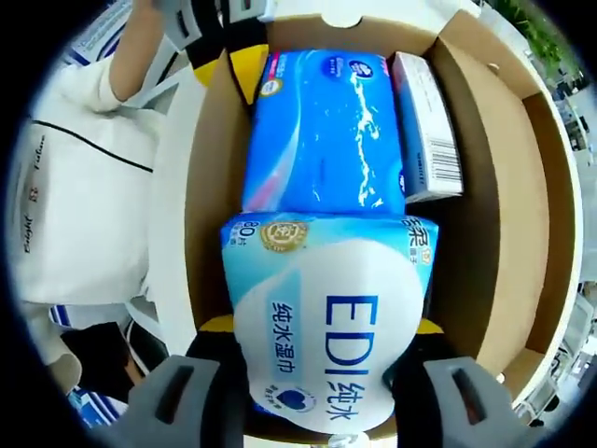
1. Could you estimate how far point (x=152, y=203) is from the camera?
The depth is 163 mm.
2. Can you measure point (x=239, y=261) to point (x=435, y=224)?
Roughly 86 mm.
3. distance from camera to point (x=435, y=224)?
Estimated at 77 mm.
